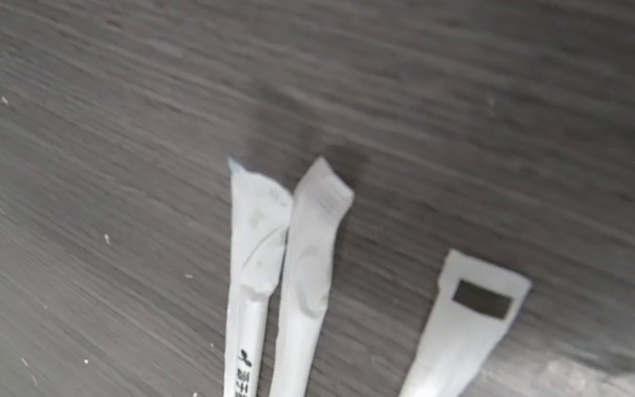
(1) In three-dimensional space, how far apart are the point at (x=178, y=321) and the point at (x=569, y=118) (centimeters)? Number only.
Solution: 12
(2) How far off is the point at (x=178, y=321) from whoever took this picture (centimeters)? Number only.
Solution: 15
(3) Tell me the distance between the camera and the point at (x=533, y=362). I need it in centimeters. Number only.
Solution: 10
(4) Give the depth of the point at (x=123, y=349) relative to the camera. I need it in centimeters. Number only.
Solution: 18
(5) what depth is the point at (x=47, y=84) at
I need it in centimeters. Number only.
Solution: 15
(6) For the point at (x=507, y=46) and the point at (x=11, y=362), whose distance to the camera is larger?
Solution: point at (x=11, y=362)
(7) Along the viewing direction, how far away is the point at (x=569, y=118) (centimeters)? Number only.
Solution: 8
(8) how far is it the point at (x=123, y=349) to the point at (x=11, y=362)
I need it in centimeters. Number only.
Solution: 12
